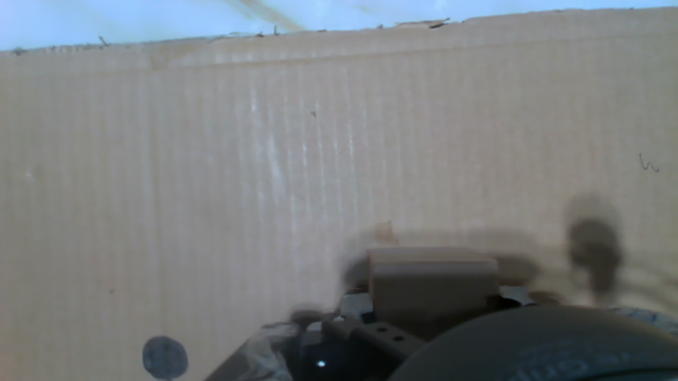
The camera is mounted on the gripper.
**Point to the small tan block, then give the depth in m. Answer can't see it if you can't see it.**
(433, 285), 0.176 metres

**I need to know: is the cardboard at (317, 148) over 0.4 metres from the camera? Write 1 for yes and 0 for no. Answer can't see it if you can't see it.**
0

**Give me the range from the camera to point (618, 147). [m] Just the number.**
0.245

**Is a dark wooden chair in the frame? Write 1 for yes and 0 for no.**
0

